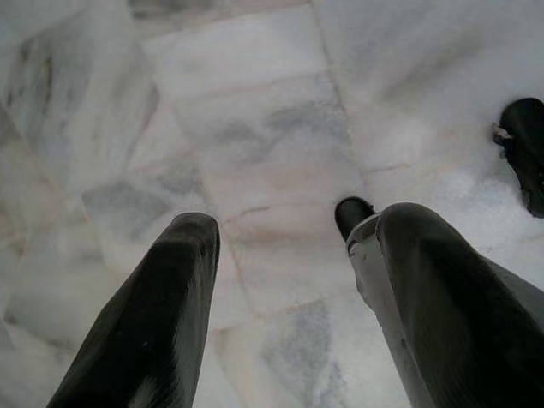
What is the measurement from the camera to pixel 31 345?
2.761ft

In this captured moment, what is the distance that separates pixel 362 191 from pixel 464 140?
18.4 cm

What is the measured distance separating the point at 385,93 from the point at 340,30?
0.418ft

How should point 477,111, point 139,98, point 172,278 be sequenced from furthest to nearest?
point 139,98 → point 477,111 → point 172,278

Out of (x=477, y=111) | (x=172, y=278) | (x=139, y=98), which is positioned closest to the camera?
(x=172, y=278)

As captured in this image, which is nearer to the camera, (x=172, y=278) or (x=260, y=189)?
(x=172, y=278)

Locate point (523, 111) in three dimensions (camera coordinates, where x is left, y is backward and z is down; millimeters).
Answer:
(-392, -536, -144)

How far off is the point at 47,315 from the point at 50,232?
0.211 metres

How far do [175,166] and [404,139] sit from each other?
0.416 metres

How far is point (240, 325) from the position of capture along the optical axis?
26.94 inches

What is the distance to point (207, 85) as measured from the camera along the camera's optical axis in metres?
0.626

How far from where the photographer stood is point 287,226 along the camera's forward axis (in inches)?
25.13

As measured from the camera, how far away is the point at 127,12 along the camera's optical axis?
24.94 inches

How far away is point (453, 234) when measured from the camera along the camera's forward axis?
3.02 inches

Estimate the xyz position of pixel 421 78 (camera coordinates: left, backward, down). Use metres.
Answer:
(-0.245, -0.564, -0.206)

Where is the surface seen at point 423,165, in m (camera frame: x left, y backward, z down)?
(-0.255, -0.580, -0.065)

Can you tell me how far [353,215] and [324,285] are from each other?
0.148m

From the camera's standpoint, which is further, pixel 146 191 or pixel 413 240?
pixel 146 191

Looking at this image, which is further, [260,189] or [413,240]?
[260,189]

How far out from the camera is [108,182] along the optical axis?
0.698 m

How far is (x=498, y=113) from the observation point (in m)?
0.554

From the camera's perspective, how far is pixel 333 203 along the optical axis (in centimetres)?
61.7

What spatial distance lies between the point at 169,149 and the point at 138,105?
0.335 ft
